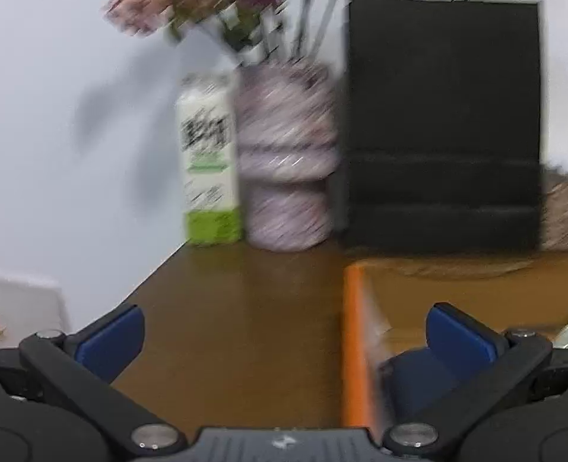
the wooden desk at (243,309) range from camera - 43.7 cm
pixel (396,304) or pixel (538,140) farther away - Pixel (538,140)
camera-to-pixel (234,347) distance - 37.1 cm
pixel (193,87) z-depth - 57.8 cm
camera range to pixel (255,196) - 59.2 cm
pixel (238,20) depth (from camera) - 50.8 cm
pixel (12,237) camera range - 82.6 cm
